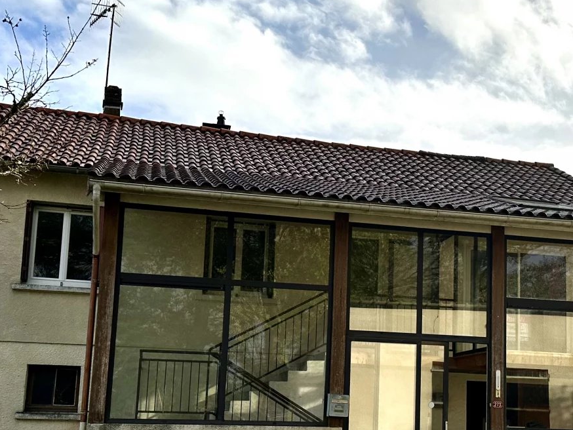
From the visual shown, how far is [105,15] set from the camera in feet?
27.8

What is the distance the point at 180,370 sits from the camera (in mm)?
12637

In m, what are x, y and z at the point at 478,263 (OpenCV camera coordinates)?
(3.00, 0.75, 13.65)

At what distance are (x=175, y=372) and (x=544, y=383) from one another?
219 inches

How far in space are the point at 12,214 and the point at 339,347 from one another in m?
5.99

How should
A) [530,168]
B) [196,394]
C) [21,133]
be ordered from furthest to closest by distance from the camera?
[530,168] > [21,133] > [196,394]

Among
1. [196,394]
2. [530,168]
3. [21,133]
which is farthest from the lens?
[530,168]

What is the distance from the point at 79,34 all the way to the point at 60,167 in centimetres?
649

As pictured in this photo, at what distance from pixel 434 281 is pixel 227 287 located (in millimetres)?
3160

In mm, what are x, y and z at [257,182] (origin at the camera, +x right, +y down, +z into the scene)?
(-418, -478, 13725)

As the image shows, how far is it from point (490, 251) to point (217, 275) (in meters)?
4.24

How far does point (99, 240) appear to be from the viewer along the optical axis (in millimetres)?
13094

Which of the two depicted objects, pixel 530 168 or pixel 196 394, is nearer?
pixel 196 394

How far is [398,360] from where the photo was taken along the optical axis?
43.0ft

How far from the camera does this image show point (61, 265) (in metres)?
15.1

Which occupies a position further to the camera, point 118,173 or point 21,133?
point 21,133

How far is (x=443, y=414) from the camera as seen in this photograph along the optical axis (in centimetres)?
1299

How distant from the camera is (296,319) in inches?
516

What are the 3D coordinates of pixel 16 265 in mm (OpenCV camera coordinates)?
(-4341, 840, 14838)

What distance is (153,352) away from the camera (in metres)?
12.7

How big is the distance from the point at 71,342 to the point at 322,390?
4440mm

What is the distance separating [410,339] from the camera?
13.2m
